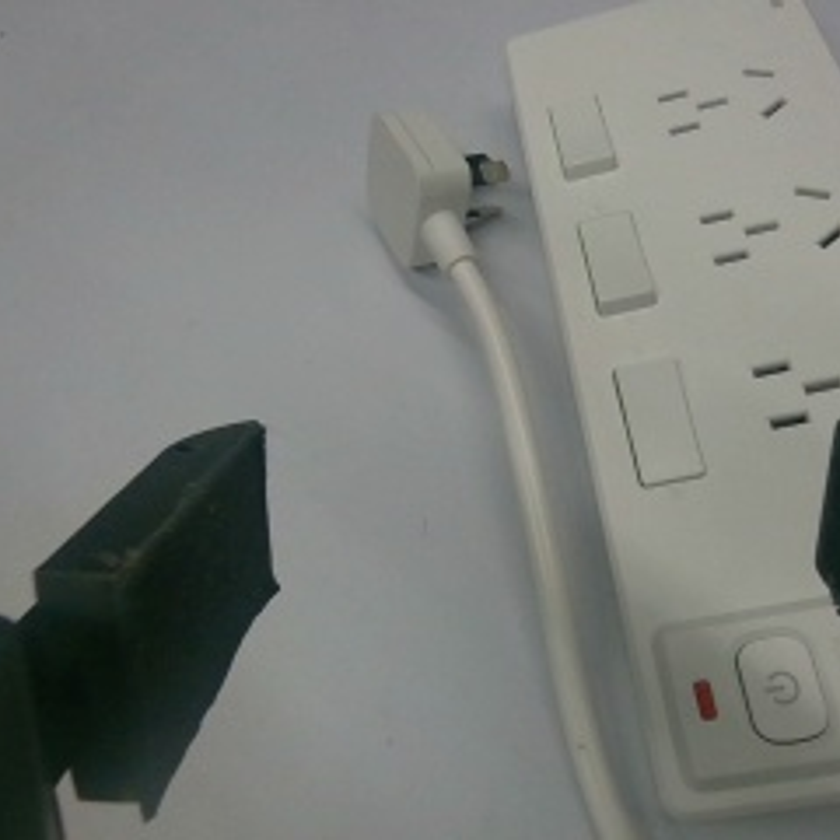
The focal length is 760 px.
The span of the power button at <778, 666> from edge to edge is 12 mm.
Between the white power strip at <761, 309> and the plug at <428, 180>, the lens is nearest to the white power strip.
